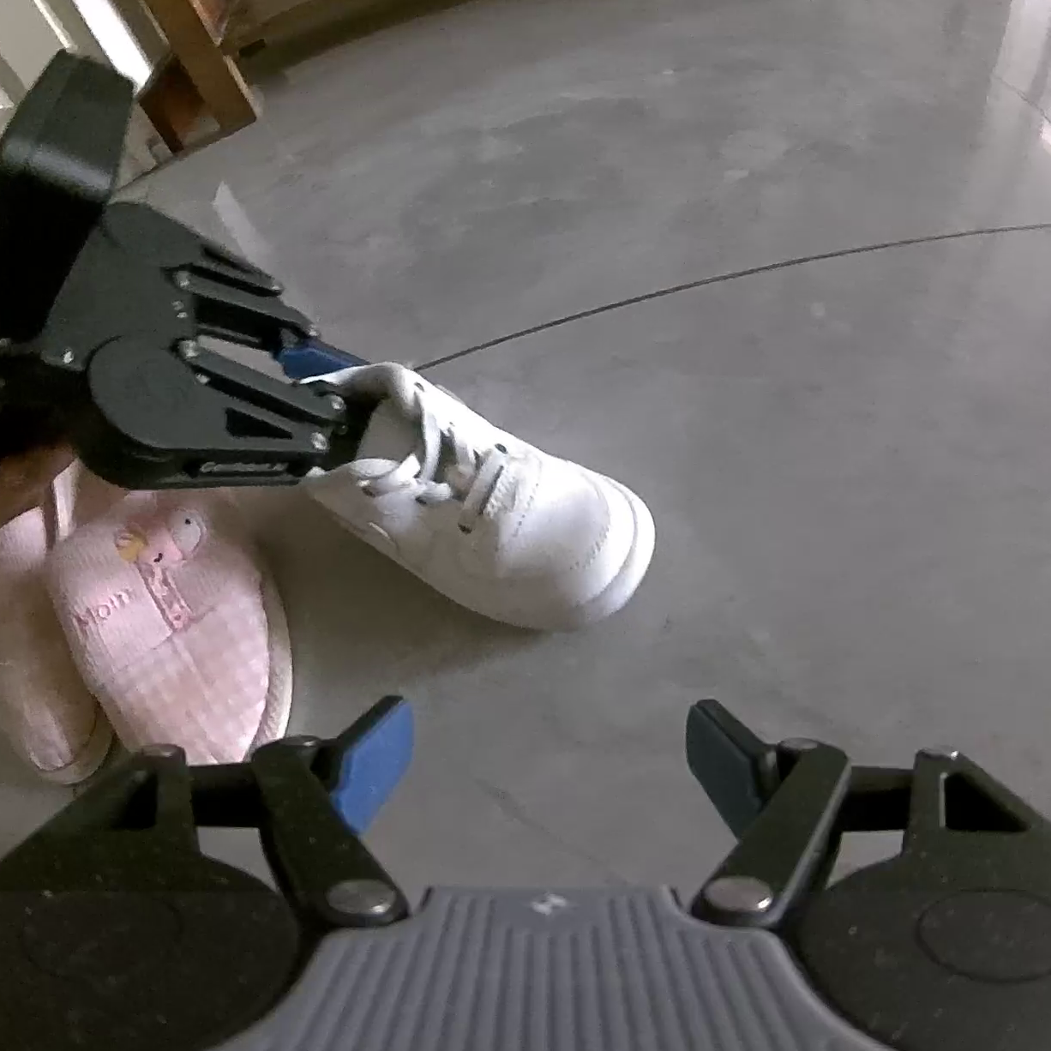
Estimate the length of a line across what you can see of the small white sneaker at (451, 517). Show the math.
Actual size ≈ 5.8 cm
Opposite edges: (420, 576), (500, 430)
Apparent size = sqrt((500 - 420)^2 + (576 - 430)^2) = 166 px
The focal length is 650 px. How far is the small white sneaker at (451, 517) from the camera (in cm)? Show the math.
Depth = focal length * actual size / apparent size = 650 * 5.8 / 166 = 22.7 cm
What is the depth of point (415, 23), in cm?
48.0
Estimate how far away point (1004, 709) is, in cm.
20.0
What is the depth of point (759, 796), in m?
0.093
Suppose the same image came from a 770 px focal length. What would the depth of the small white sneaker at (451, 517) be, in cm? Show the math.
Depth = focal length * actual size / apparent size = 770 * 5.8 / 166 = 26.9 cm
